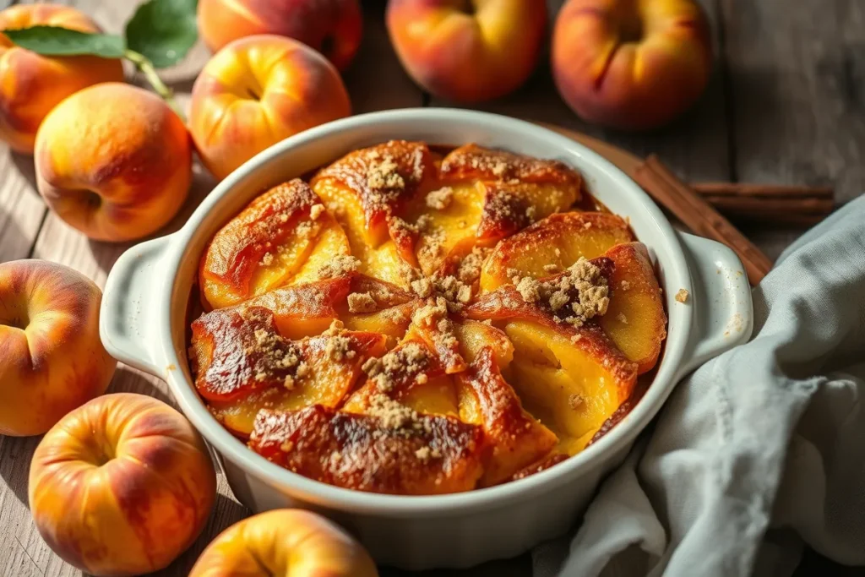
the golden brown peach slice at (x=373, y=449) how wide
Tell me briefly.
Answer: Around 0.028 metres across.
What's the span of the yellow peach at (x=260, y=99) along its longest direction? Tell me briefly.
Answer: It's about 0.074 metres long.
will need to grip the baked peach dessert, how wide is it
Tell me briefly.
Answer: Approximately 0.190 metres.
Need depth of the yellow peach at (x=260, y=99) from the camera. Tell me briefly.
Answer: I'd estimate 0.680 metres.
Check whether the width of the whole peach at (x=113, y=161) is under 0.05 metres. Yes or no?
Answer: No.
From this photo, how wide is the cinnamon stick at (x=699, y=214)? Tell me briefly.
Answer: Close to 0.014 metres.
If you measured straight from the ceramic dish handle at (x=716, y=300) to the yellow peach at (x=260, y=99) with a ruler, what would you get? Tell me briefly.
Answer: Best guess: 0.244 metres.
